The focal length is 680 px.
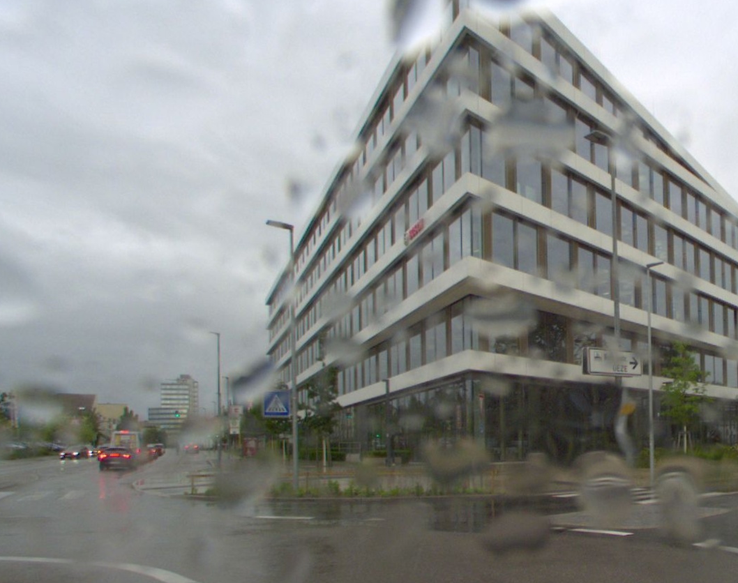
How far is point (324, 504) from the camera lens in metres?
21.1

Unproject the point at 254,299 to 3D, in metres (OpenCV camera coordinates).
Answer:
(-3.04, 0.32, 21.89)

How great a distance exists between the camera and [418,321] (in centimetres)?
4660

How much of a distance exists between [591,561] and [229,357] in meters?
15.6

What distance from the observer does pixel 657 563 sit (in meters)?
7.19

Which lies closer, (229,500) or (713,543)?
(713,543)

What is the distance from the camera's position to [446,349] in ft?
135

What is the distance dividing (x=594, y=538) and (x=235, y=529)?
13.5 metres

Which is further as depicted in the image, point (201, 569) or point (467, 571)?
point (201, 569)

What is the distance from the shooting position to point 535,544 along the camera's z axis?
935cm

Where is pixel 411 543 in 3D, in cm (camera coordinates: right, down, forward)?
(60, 371, 1004)

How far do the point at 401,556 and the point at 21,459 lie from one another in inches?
3570

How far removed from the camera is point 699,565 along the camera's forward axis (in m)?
6.94

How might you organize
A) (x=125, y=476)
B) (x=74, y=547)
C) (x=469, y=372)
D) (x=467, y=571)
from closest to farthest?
(x=467, y=571), (x=74, y=547), (x=469, y=372), (x=125, y=476)

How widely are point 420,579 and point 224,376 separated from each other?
593 inches

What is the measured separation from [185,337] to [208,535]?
559 cm

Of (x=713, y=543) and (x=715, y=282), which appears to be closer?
(x=713, y=543)

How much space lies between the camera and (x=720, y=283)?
12.8 m

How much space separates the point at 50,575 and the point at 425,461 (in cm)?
3671

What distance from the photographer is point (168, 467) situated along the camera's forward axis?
68.4 feet

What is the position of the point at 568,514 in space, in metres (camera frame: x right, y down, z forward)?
(4.15, 4.55, 13.40)

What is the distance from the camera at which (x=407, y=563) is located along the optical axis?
8.13 meters

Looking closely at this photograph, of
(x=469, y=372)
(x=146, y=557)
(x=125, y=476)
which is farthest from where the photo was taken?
(x=125, y=476)
